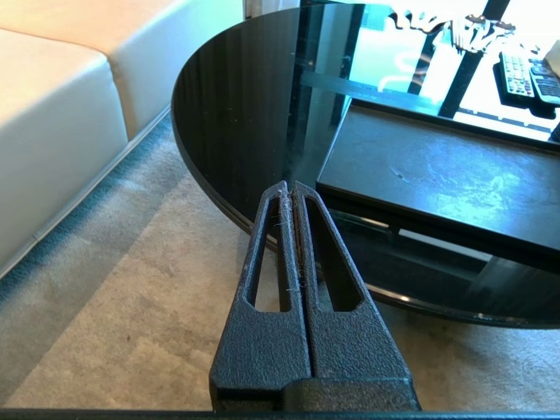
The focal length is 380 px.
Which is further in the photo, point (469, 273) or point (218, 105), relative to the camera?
point (218, 105)

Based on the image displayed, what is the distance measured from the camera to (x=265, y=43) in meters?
0.85

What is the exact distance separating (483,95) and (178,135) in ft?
1.94

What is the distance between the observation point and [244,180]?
53.9cm

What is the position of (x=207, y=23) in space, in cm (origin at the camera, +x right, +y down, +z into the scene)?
(-24.2, -62.2, 126.4)

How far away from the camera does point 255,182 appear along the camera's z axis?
53.9 centimetres

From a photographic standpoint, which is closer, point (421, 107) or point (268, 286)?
point (421, 107)

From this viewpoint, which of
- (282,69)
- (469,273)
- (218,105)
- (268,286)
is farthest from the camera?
(268,286)

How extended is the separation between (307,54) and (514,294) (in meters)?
0.61

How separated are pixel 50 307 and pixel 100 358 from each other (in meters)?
0.19

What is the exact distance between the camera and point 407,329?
87.9cm

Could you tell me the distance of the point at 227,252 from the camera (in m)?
0.99

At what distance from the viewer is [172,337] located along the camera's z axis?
81.8cm

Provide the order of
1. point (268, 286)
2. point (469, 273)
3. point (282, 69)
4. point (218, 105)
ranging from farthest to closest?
point (268, 286) > point (282, 69) > point (218, 105) > point (469, 273)

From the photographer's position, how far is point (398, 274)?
0.45 meters

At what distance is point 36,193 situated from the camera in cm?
76.7

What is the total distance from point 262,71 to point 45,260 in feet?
2.35

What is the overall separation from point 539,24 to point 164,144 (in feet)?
3.71

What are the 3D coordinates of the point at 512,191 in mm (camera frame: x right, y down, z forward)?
(331, -27, 561)

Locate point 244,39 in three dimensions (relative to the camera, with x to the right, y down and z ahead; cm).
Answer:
(-8.1, -38.3, 85.6)

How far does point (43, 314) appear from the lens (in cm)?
83.1

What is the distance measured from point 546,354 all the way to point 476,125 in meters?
0.55

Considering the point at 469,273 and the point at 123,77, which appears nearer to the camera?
the point at 469,273
